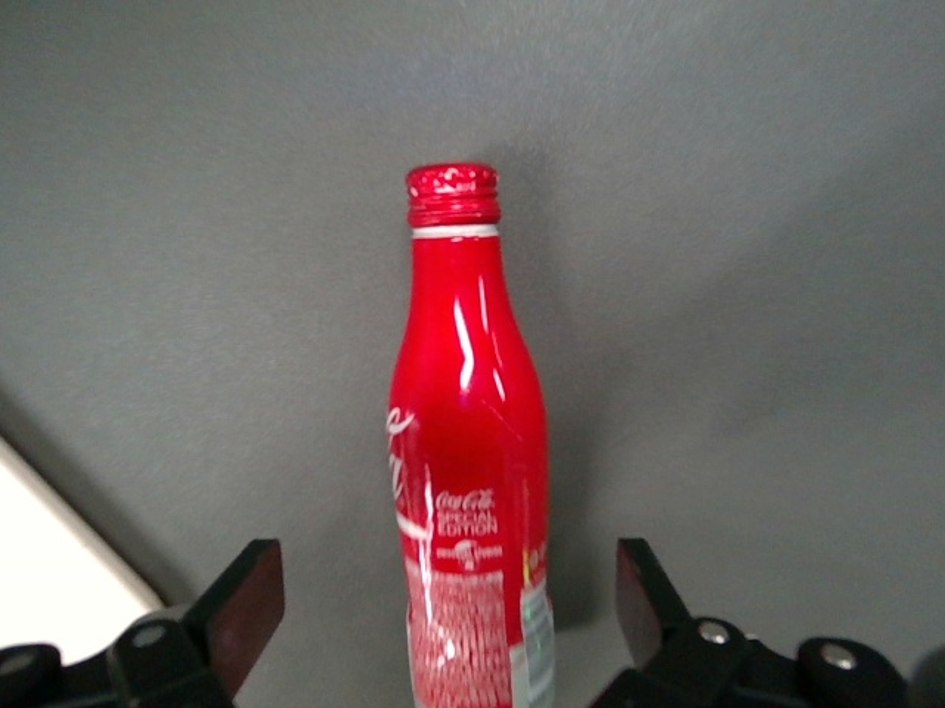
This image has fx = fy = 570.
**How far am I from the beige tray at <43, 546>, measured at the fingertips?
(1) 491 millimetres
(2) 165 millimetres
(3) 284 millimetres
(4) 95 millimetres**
(2) 165 millimetres

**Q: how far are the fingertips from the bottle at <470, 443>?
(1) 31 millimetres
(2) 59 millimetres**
(1) 31 millimetres

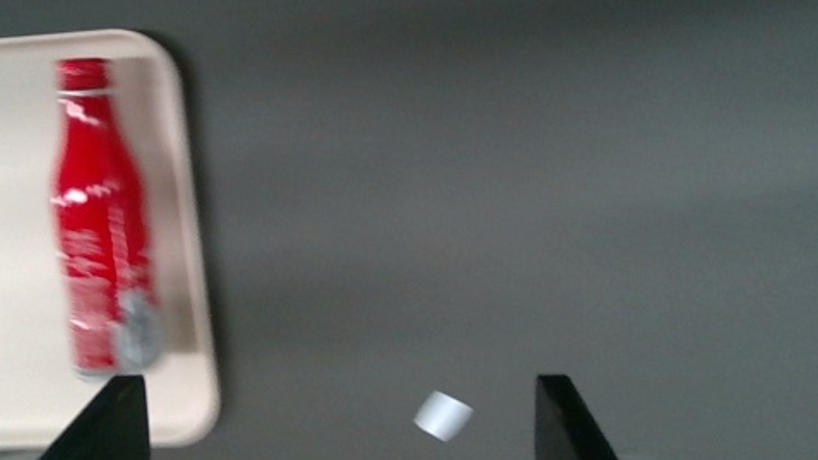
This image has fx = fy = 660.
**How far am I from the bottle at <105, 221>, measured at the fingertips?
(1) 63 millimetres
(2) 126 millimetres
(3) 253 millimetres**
(3) 253 millimetres

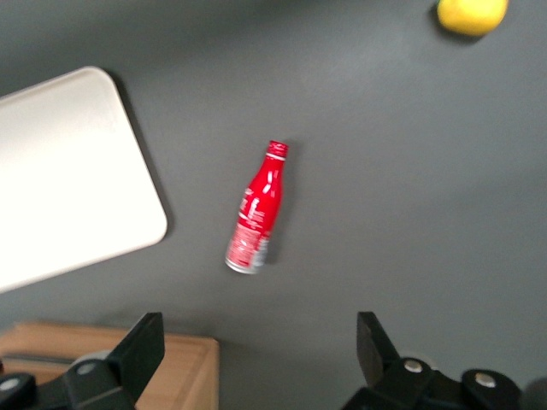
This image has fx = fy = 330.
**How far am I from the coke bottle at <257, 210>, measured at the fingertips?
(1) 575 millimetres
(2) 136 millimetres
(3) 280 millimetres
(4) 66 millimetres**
(3) 280 millimetres

